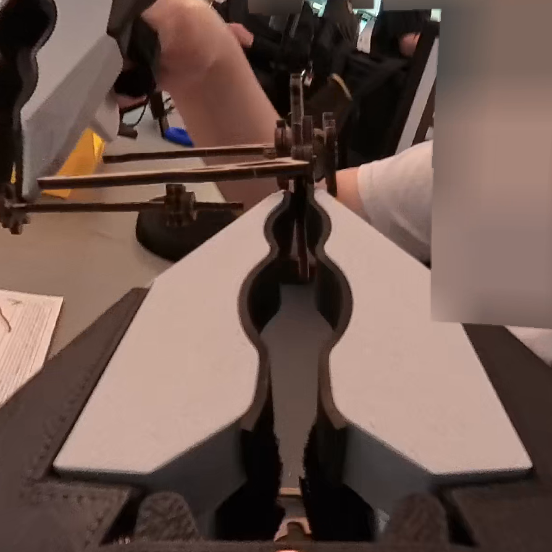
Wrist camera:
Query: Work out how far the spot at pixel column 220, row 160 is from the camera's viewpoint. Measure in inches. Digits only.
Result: 13.6
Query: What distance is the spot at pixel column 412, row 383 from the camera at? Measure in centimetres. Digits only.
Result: 7.7
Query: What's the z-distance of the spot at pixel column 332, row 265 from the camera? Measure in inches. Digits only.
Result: 4.0
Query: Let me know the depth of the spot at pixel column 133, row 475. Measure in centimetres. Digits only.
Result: 6.8
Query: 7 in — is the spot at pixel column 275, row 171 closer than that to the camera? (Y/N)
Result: Y
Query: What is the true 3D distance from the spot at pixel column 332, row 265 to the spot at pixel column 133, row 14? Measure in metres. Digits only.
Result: 0.140
